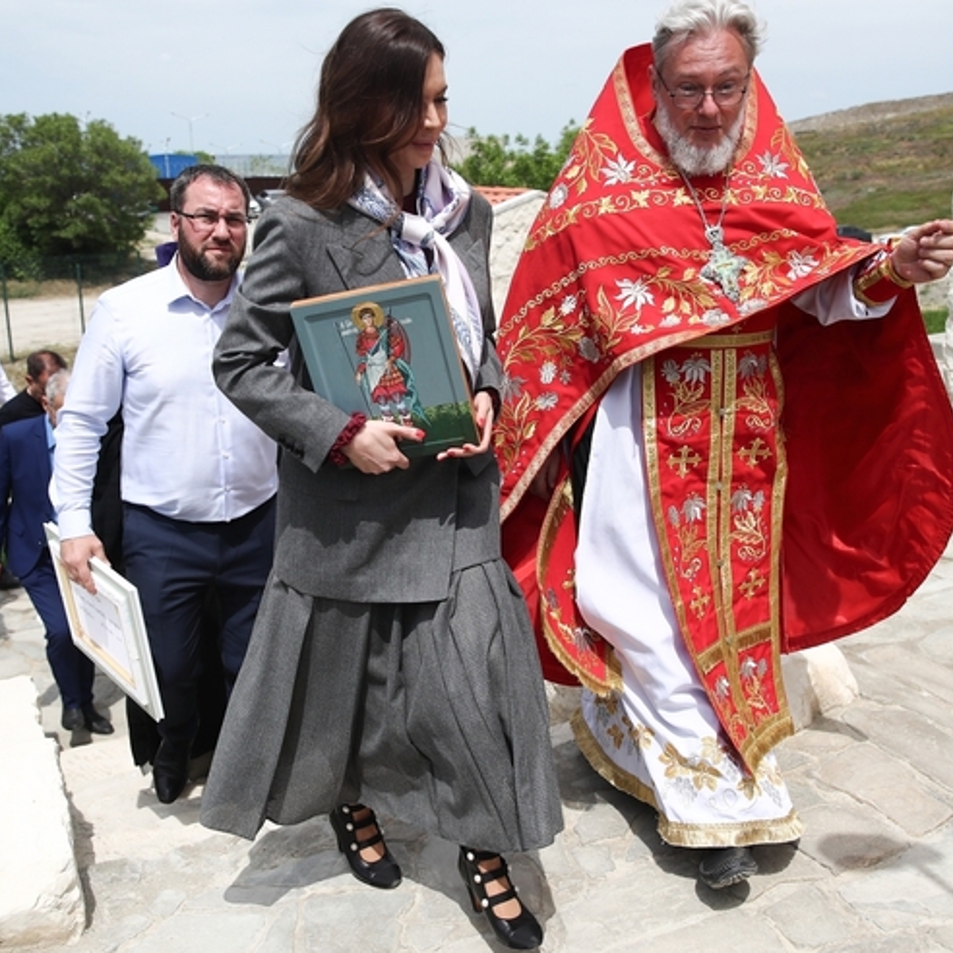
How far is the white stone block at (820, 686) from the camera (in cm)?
366.8
